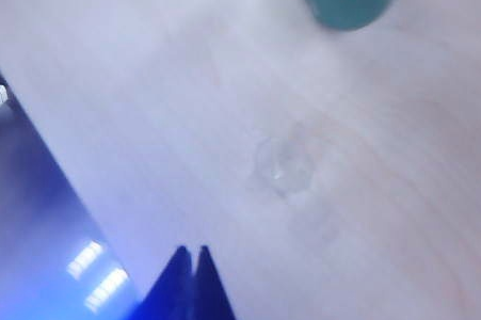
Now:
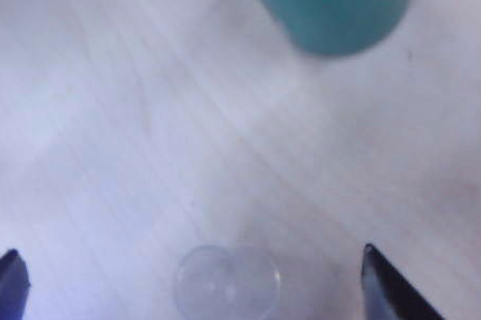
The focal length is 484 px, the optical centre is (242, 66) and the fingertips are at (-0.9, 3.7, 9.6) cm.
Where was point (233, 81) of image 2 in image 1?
[276, 46]
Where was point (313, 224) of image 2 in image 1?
[335, 132]
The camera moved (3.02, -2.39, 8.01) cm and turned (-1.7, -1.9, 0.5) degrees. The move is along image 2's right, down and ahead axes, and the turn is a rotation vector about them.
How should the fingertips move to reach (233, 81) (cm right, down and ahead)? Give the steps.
Match in image 1: (276, 46)
Lens distortion: small
With the camera's turn undone = (276, 46) rotated by (1.7, 1.9, -0.5) degrees = (292, 31)
Disparity in x = 292 - 233 = 59 px
Pixels from centre = 292 - 242 = 50 px
Depth = (focal length · move right - pixels from centre · move ahead) / disparity = (484 · 3.02 - 50 · 8.01) / 59 = (1461.68 - 400.5) / 59 = 1061.18 / 59 = 18.0 cm
Right of the camera = (x - centre x) · depth / focal length = (233 - 242) · 18.0 / 484 = -0.3 cm
Down from the camera = (y - centre y) · depth / focal length = (81 - 66) · 18.0 / 484 = 0.6 cm
From the fingertips = (right, down, depth) - fingertips = (-0.3, 0.6, 18.0) - (-0.9, 3.7, 9.6) = (0.6, -3.1, 8.4) cm
Would the fingertips close on that exact spot? no
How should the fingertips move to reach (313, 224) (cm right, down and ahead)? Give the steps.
Match in image 1: (335, 132)
Lens distortion: small
With the camera's turn undone = (335, 132) rotated by (1.7, 1.9, -0.5) degrees = (352, 117)
Disparity in y = 117 - 224 = -107 px
Pixels from centre = 117 - 66 = 51 px
Depth = (focal length · move down - pixels from centre · move ahead) / disparity = (484 · (-2.39) - 51 · 8.01) / (-107) = (-1156.76 - 408.51) / (-107) = -1565.27 / (-107) = 14.6 cm
Right of the camera = (x - centre x) · depth / focal length = (313 - 242) · 14.6 / 484 = 2.1 cm
Down from the camera = (y - centre y) · depth / focal length = (224 - 66) · 14.6 / 484 = 4.8 cm
From the fingertips = (right, down, depth) - fingertips = (2.1, 4.8, 14.6) - (-0.9, 3.7, 9.6) = (3.0, 1.1, 5.0) cm
Would the fingertips close on that exact spot? no
